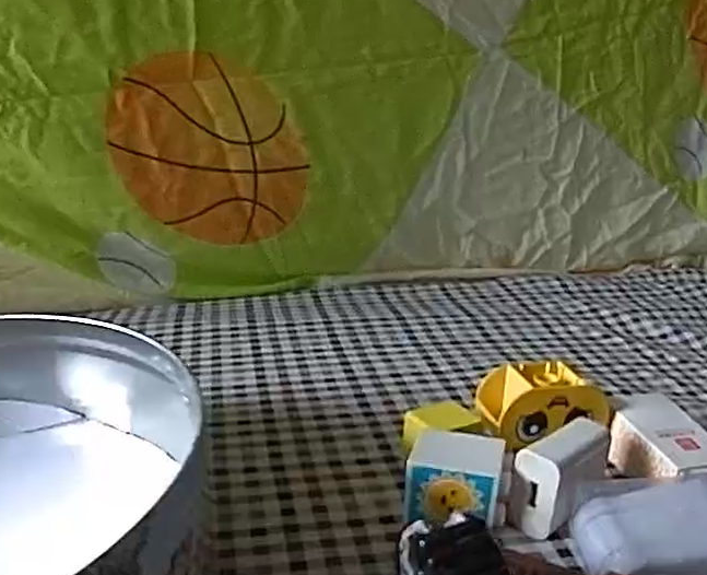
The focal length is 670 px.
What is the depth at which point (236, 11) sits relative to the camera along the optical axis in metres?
0.473

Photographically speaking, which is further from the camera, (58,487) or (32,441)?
(32,441)

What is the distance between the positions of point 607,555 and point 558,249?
0.427m

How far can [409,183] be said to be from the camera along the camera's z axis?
21.96 inches

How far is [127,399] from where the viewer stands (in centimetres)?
31.1

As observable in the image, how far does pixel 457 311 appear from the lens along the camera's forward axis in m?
0.535

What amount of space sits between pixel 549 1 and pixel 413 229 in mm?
247

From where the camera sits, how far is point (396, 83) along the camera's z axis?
528mm

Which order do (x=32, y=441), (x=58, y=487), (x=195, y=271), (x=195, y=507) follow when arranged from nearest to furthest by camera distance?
1. (x=195, y=507)
2. (x=58, y=487)
3. (x=32, y=441)
4. (x=195, y=271)

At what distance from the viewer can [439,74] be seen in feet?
1.762

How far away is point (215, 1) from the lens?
1.529 feet

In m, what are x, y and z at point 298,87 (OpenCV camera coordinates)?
(-0.039, -0.156, 0.505)

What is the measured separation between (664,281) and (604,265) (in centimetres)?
6.3

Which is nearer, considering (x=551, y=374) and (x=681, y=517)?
(x=681, y=517)

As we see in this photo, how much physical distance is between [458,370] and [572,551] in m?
0.187

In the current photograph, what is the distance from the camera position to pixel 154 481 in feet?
0.913

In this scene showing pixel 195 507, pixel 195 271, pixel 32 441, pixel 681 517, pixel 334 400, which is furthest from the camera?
pixel 195 271

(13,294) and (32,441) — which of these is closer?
(32,441)

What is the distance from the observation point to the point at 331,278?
1.882 feet

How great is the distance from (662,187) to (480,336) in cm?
30.4

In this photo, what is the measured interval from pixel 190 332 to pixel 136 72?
0.661ft

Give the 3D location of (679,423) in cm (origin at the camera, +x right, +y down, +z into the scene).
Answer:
(16.6, 6.0, 30.4)

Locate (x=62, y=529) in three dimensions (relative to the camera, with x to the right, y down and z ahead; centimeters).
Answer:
(-12.0, 9.8, 24.5)
